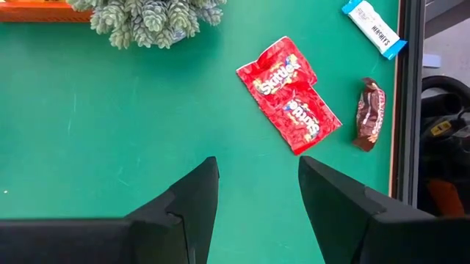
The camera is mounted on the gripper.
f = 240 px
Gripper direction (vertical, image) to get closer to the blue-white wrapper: up.
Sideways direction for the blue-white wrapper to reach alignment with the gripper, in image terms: left.
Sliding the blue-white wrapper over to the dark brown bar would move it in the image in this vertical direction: down.
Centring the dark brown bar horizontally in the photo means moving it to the left.
